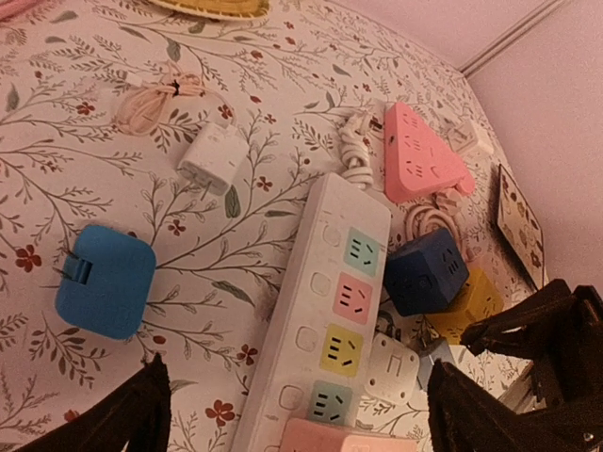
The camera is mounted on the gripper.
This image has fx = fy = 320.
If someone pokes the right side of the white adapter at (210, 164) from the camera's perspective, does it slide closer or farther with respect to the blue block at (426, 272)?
Farther.
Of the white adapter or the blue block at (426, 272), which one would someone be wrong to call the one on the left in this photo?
The blue block.
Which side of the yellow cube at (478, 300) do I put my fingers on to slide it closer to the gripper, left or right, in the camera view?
Right.
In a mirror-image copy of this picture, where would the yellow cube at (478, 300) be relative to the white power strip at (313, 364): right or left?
Left.
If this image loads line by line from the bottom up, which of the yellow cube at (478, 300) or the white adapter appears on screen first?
The yellow cube.
